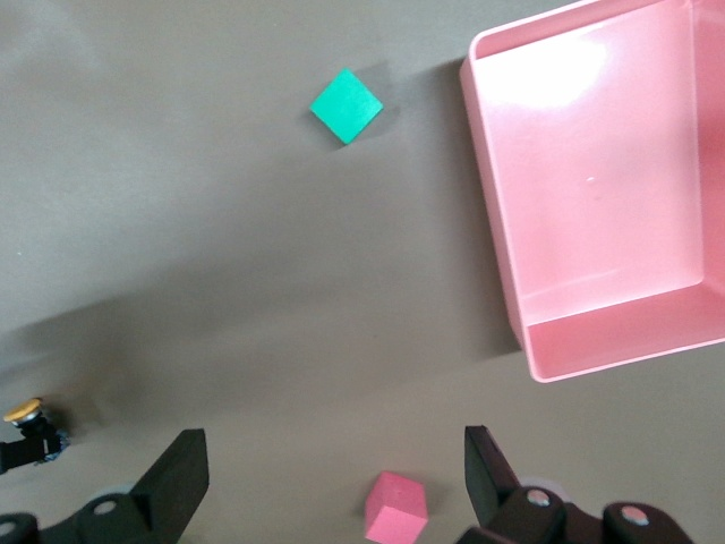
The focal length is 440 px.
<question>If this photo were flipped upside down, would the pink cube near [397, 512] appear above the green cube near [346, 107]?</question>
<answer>yes</answer>
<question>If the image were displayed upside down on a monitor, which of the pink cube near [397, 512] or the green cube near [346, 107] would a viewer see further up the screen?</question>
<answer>the pink cube</answer>
